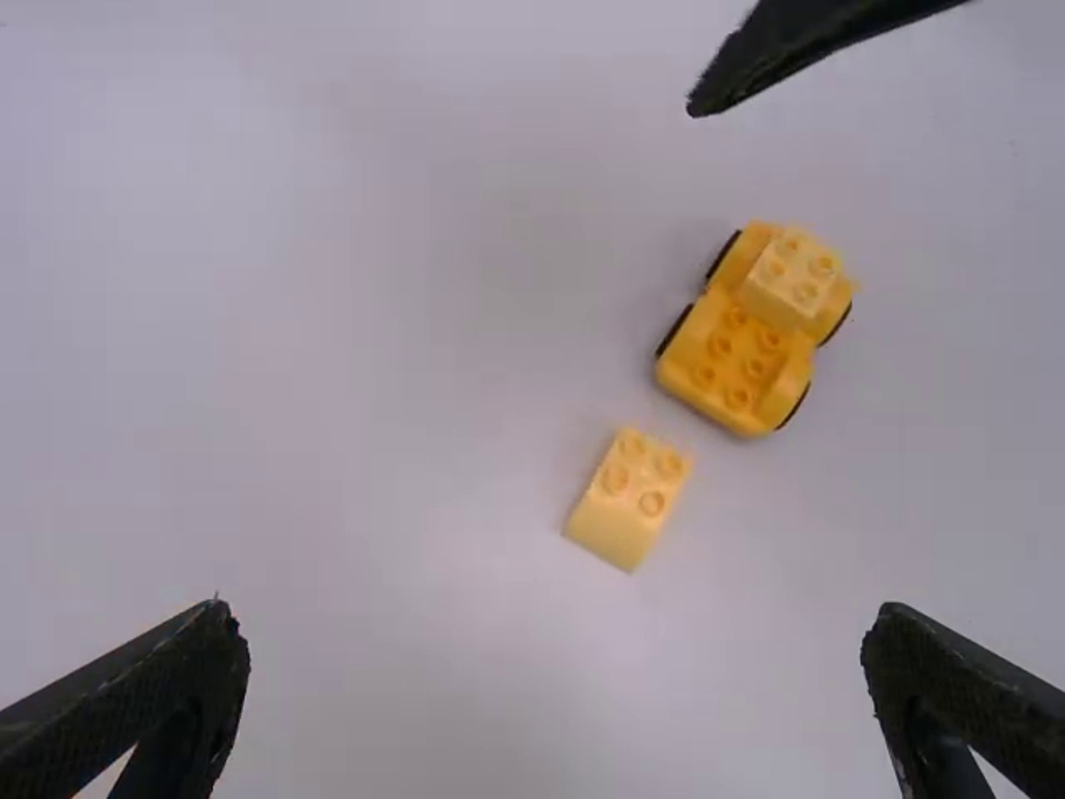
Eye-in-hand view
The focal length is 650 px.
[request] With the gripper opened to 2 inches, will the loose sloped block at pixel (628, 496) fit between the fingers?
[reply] Yes.
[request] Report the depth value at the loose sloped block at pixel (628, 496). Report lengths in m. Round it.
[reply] It's 0.24 meters away.
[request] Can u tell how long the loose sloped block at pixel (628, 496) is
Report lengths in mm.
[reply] It's about 51 millimeters long.
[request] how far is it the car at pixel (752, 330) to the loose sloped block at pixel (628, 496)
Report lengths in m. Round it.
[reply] About 0.09 meters apart.
